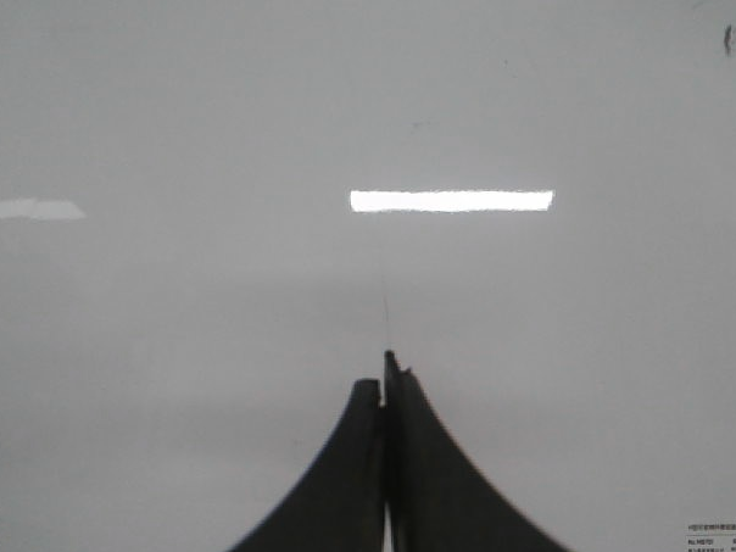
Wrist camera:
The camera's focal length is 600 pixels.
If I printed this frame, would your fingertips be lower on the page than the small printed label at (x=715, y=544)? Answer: No.
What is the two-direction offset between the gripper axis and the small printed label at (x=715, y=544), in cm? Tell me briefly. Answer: Shift 17.3 cm to the right and 18.0 cm down.
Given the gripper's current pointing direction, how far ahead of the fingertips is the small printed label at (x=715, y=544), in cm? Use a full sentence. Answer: Only counting the approach direction, the small printed label at (x=715, y=544) is forward of the fingertip plane by 14.8 cm.
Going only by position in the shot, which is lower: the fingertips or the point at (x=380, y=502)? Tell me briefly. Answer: In the shot, the point at (x=380, y=502) appears lower than the fingertips.
